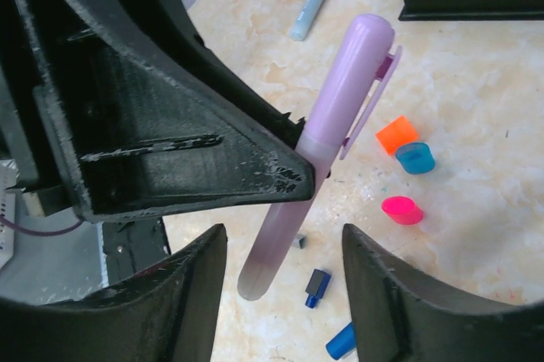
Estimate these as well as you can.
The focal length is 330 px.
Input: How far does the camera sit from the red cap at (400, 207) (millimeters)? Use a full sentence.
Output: The range from the camera to the red cap at (400, 207) is 254 millimeters.
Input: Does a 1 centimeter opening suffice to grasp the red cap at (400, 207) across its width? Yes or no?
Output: no
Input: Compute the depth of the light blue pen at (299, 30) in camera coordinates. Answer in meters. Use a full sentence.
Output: In this image, the depth of the light blue pen at (299, 30) is roughly 0.421 meters.
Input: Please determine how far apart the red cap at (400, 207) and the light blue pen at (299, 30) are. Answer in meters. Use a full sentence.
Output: The red cap at (400, 207) and the light blue pen at (299, 30) sit about 0.283 meters from each other.
